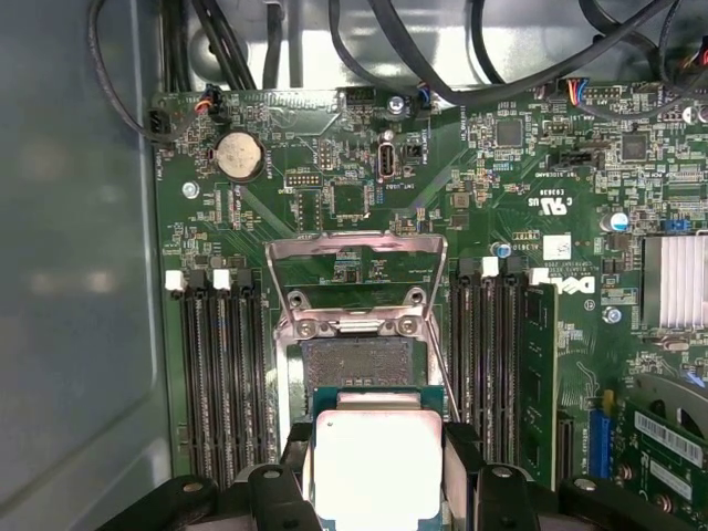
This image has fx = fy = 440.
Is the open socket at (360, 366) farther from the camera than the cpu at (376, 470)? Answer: yes
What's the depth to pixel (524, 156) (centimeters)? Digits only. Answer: 20.4
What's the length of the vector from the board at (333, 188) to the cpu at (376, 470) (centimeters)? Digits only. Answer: 12.1
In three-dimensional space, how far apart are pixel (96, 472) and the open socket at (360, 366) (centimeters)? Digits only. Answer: 11.0
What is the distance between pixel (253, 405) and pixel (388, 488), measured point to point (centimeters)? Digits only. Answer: 8.5
